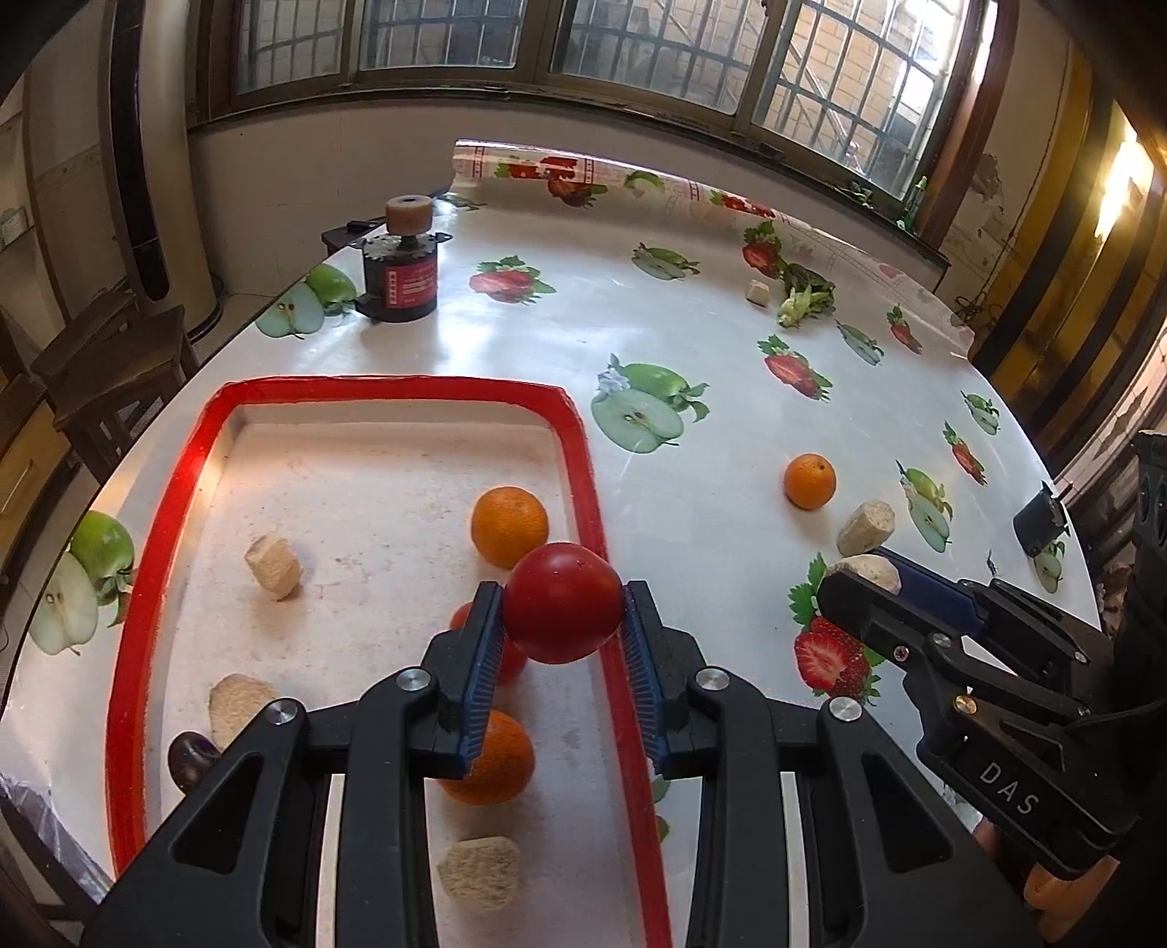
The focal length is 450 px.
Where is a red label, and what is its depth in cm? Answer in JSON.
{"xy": [411, 284], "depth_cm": 28.7}
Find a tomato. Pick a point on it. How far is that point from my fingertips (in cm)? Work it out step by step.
Where the fingertips would meet: pixel (559, 595), depth ~ 13.1 cm
Tomato: pixel (561, 597), depth ~ 10.8 cm
Forward = object depth - fingertip depth = 10.8 - 13.1 = -2.3 cm
Right of the fingertips ~ 0.0 cm
Down from the fingertips ~ -0.6 cm
Total distance = sqrt(forward**2 + right**2 + down**2) = sqrt((-2.3)**2 + 0.0**2 + (-0.6)**2) = 2.4 cm
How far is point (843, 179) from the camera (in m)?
0.924
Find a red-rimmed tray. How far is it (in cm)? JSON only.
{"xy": [176, 504], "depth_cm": 15.6}
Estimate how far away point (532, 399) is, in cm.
24.4
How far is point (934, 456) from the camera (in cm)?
33.8
